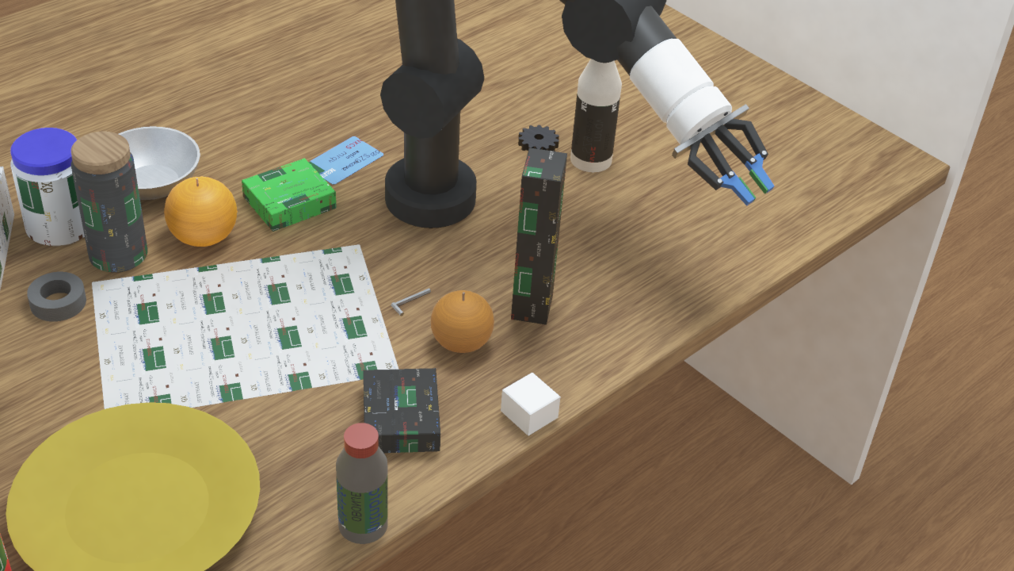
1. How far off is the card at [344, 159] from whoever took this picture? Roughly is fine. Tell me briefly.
The card at [344, 159] lies at roughly 1.7 metres from the camera.
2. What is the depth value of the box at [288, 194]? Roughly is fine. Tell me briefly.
From where the picture was taken, the box at [288, 194] is about 1.6 metres away.
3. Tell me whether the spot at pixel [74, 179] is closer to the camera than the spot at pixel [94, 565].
no
